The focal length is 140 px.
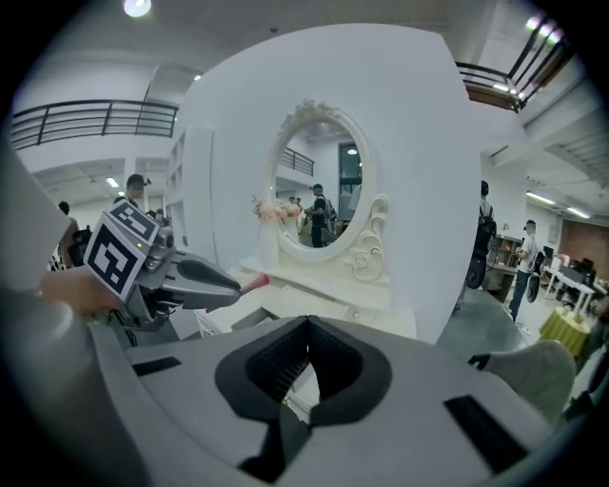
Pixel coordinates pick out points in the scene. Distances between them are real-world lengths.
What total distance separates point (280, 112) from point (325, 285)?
86.2cm

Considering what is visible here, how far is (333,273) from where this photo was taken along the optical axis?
58.4 cm

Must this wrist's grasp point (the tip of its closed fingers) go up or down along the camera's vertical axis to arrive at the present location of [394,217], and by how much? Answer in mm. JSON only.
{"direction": "up", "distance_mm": 147}

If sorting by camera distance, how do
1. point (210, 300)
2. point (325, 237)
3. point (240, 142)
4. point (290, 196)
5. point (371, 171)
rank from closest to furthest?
point (210, 300) < point (371, 171) < point (325, 237) < point (290, 196) < point (240, 142)

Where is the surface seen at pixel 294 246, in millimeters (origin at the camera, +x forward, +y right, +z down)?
(661, -66, 7)

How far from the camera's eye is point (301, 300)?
0.455 m

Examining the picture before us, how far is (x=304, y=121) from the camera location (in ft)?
1.649

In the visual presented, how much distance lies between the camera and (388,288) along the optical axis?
47.1 cm

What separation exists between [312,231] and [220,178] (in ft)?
2.984

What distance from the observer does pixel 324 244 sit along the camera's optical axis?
0.629 metres

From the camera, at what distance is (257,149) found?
2.329ft

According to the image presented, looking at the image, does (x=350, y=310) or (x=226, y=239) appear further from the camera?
(x=226, y=239)

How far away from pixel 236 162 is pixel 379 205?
3.034 ft

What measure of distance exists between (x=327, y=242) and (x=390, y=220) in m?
0.269

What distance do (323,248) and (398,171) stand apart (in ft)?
1.312

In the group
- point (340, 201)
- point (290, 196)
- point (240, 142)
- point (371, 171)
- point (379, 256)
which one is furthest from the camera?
point (240, 142)

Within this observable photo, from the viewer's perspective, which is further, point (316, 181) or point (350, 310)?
point (316, 181)

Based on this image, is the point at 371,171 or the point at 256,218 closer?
the point at 371,171

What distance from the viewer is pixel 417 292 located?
437 millimetres

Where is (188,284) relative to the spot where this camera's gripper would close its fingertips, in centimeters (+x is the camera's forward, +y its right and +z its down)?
(2.9, -13.1, -0.7)

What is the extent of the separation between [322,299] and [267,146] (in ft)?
2.544

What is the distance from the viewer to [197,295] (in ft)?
0.448

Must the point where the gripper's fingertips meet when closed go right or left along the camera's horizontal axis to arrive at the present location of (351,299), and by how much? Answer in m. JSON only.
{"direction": "right", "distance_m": 0.145}

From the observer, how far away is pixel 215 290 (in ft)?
0.511

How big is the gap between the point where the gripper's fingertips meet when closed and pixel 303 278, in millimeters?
480

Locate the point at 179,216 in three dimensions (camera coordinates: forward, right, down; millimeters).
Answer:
(1253, -1420, -320)

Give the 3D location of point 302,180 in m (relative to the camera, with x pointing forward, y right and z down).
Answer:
(0.640, -0.031, -0.306)
